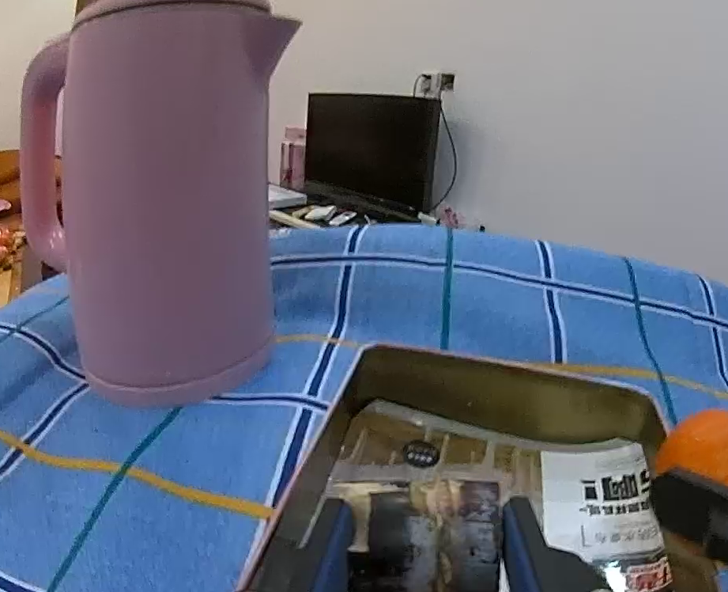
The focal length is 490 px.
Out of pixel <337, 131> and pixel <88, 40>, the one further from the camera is pixel <337, 131>.
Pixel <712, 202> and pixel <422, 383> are 1.31 m apart.
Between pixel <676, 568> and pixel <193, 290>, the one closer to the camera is pixel <676, 568>.
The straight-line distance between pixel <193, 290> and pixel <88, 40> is 0.15 m.
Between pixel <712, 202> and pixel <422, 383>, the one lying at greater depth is pixel <712, 202>.
